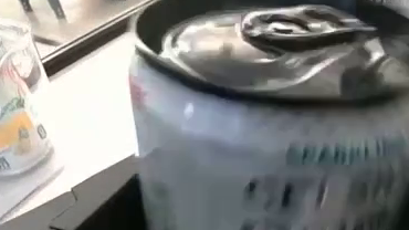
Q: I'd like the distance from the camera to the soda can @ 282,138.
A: 5.5 cm
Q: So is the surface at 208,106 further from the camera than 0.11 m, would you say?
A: nope
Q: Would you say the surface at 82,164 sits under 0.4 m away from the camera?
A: yep
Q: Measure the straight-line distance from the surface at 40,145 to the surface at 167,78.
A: 27.5 cm
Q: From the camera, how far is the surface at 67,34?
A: 312.3 cm
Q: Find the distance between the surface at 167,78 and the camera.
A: 6.1 cm
